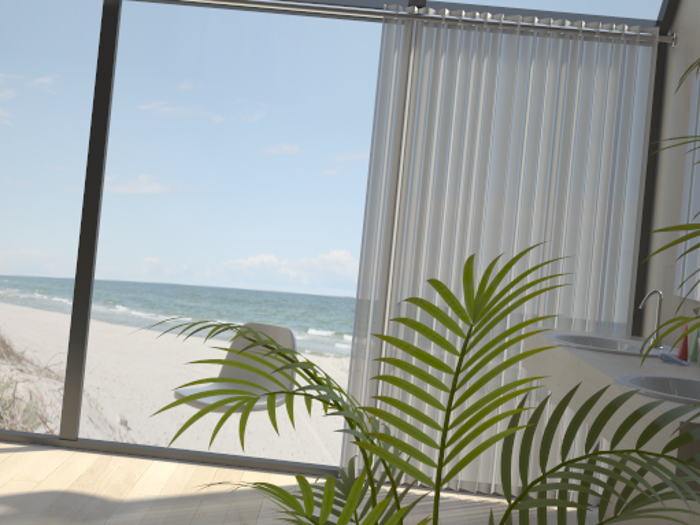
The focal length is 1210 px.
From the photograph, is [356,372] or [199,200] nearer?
[356,372]

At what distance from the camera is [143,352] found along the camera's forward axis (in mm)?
15629

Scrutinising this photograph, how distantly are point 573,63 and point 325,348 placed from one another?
10.7 meters

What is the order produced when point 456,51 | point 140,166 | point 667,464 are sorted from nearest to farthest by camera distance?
point 667,464, point 456,51, point 140,166

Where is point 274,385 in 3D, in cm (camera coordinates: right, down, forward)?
(-31, 51, 506)

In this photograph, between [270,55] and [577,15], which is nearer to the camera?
[577,15]

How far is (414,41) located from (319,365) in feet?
35.1

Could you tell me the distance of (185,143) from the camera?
1557 centimetres

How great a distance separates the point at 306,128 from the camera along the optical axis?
15.7 metres

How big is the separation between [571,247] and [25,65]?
36.7 feet

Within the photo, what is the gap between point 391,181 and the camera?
17.5 feet

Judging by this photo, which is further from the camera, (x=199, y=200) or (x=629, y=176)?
(x=199, y=200)

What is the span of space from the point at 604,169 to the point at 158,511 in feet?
7.83

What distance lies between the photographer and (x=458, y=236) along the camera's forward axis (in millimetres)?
5345

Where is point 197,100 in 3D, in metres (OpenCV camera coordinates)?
(-1.97, -2.10, 15.56)

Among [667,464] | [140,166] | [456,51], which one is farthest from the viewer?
[140,166]

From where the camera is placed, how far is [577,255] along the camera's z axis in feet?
17.4

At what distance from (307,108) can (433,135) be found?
10.5 metres

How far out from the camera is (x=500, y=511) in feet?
17.0

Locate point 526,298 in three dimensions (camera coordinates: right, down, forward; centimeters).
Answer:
(22, 4, 157)

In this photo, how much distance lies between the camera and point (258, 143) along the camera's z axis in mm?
15651

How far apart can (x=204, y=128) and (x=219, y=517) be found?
11.4m

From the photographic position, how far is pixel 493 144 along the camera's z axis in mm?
5333
